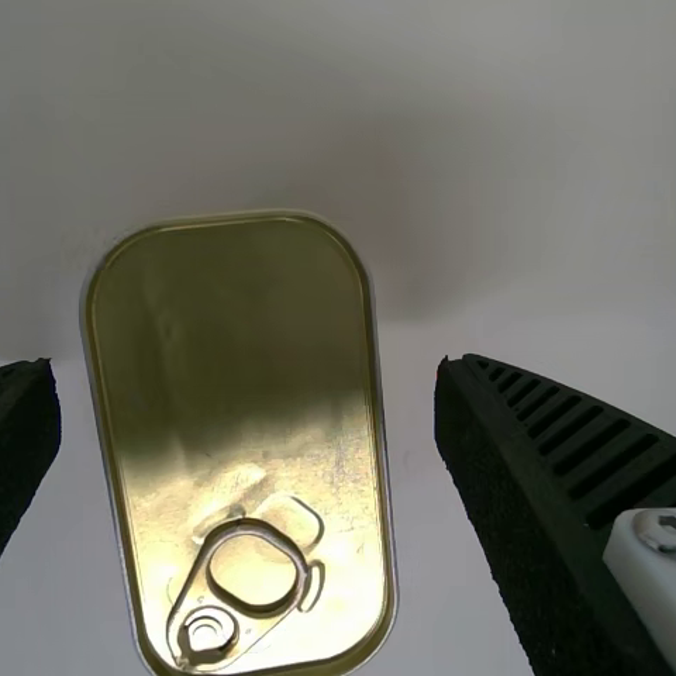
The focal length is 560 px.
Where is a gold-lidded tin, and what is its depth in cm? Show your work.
Pixel: (227, 324)
Edge pixels: (105, 459), (382, 436)
Size in the image = √((382 - 105)² + (459 - 436)²) = 278 px
Physical size ≈ 5.6 cm
Depth = focal length × physical size / size in the image = 560 × 5.6 / 278 = 11.3 cm
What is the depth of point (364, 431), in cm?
11.4
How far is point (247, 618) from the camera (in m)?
0.117
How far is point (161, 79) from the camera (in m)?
0.143
